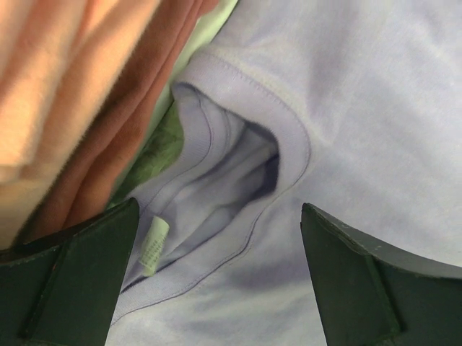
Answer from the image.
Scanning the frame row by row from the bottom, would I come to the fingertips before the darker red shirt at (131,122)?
yes
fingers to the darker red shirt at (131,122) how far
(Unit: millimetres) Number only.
61
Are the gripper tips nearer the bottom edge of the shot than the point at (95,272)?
no
